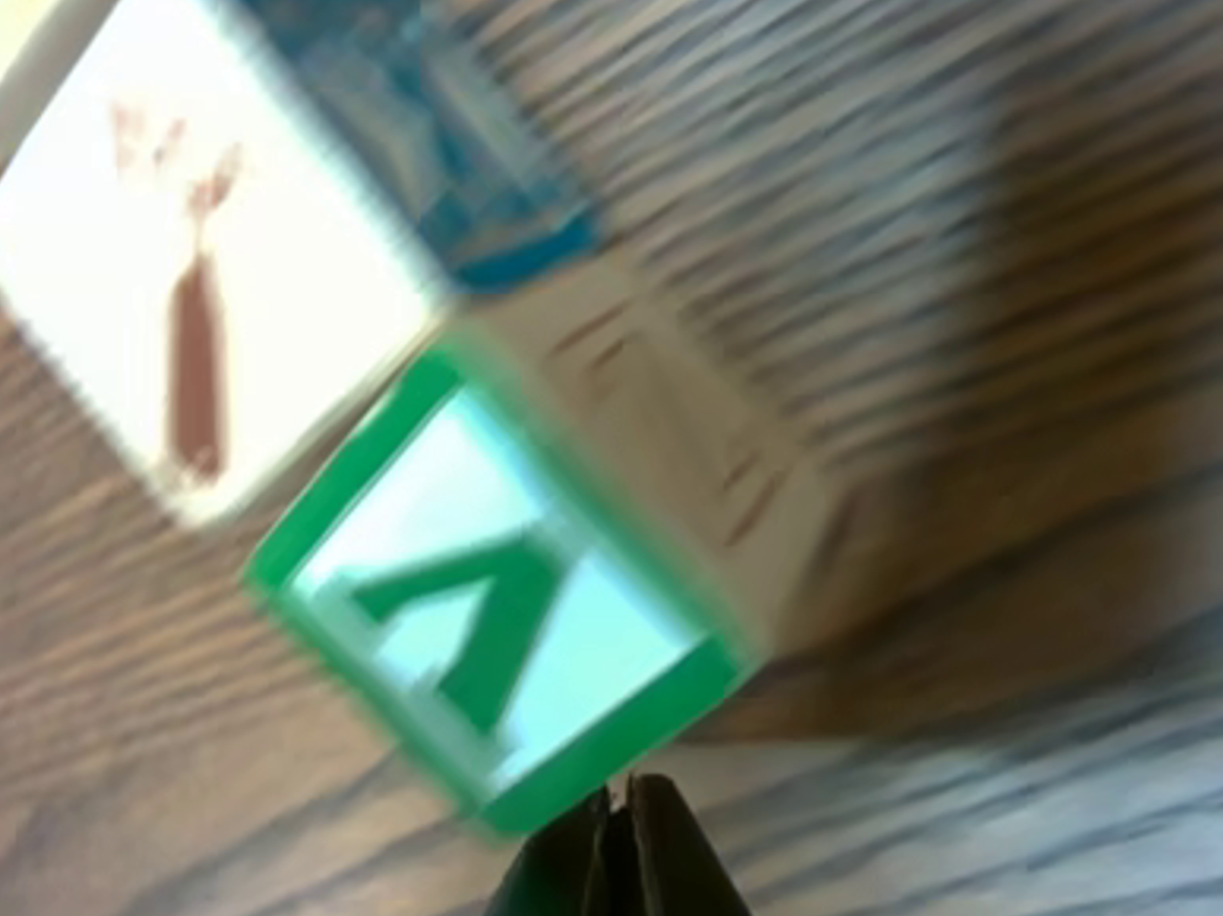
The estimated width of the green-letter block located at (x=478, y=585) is three centimetres.
